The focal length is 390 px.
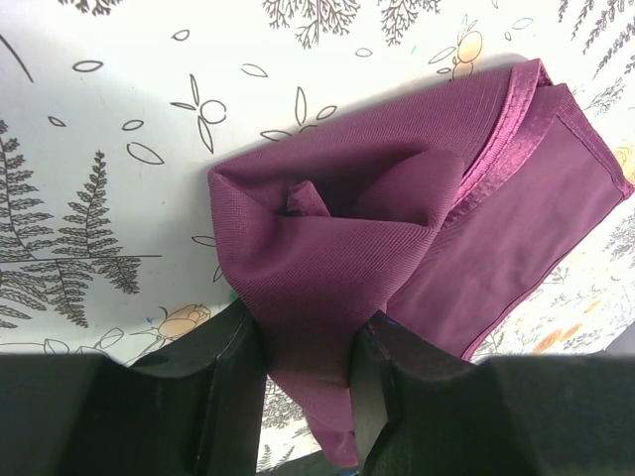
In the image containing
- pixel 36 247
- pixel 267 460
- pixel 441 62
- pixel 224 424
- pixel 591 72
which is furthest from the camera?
pixel 267 460

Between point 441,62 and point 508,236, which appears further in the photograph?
point 508,236

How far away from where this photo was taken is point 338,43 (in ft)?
0.35

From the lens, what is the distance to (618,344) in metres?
0.55

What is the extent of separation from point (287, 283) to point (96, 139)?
0.198 ft

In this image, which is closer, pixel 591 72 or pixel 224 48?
pixel 224 48

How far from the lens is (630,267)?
0.35 metres

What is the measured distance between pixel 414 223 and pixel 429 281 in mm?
93

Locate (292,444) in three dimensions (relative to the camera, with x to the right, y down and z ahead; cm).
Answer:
(-1.2, 13.4, 25.4)

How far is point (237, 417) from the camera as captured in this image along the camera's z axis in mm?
89

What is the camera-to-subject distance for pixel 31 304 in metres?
0.11

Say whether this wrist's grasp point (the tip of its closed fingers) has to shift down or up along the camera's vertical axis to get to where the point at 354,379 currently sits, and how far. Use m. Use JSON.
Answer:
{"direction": "down", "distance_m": 0.024}

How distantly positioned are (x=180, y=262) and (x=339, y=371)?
63mm

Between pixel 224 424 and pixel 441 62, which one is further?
pixel 441 62

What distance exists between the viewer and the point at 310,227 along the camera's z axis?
0.12 metres

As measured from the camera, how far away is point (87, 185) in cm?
9.9

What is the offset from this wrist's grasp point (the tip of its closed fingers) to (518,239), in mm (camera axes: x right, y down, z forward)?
(119, -19, 68)

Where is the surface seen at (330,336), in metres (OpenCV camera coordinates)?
(0.006, 0.028, 0.116)

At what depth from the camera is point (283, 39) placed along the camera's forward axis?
98 mm

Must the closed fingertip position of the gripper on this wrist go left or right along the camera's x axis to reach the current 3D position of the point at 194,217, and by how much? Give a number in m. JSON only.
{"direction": "left", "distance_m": 0.034}

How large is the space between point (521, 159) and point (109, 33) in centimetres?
13.9

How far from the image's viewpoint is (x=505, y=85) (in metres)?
0.13

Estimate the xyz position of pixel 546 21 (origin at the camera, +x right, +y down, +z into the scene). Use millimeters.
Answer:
(82, -76, 133)

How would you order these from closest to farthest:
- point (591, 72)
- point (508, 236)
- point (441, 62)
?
point (441, 62) → point (591, 72) → point (508, 236)

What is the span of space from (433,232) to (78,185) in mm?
97

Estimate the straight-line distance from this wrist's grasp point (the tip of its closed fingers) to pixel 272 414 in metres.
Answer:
0.11

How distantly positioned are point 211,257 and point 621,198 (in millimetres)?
250
